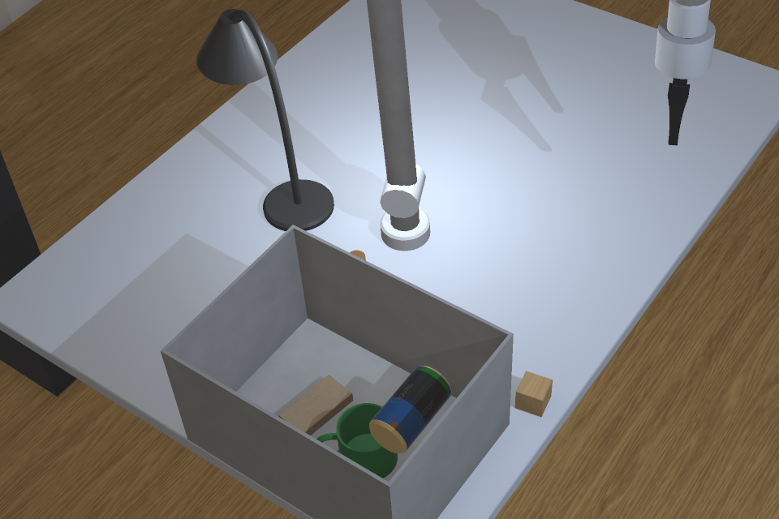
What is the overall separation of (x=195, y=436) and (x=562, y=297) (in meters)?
0.654

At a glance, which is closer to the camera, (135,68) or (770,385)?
(770,385)

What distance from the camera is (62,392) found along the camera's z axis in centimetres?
289.5

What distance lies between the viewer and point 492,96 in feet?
7.654

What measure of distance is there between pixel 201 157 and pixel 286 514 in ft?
2.862

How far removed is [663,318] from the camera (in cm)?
296.2

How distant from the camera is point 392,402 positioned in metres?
1.650

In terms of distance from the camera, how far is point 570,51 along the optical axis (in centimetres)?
242.2

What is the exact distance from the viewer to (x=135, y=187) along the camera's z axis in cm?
220.0

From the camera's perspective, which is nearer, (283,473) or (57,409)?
(283,473)

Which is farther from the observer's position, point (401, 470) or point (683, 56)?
point (683, 56)

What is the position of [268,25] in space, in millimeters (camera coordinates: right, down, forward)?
(-411, -794, 3921)

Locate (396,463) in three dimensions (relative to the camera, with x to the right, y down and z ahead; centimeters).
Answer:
(1.0, 30.8, 174.4)

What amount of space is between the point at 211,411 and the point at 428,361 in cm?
35.1

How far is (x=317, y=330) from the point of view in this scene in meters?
1.933

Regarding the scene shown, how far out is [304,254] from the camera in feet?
5.984

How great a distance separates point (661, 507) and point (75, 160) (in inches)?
78.51
